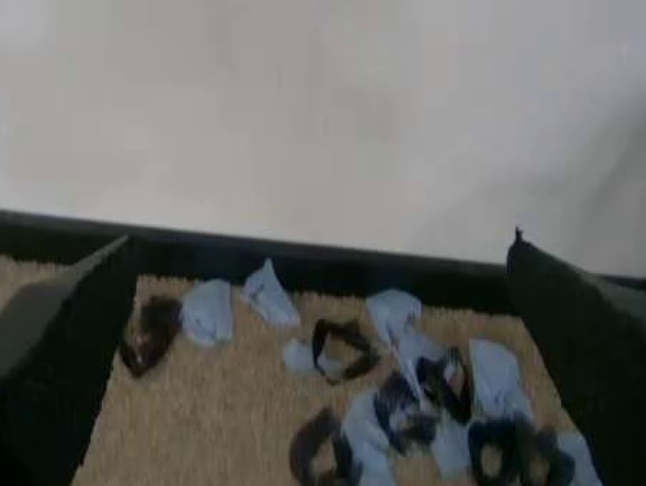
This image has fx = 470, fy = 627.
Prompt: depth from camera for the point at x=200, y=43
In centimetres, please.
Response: 32.4

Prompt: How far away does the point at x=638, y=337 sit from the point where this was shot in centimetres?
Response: 8.7

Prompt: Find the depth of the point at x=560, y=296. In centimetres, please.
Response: 10.7

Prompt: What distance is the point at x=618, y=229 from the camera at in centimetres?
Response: 42.4

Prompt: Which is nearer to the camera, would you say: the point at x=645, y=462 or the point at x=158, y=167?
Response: point at x=645, y=462

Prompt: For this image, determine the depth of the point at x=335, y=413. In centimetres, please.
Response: 41.4

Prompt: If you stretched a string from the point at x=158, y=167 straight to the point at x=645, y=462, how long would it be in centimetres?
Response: 37.1

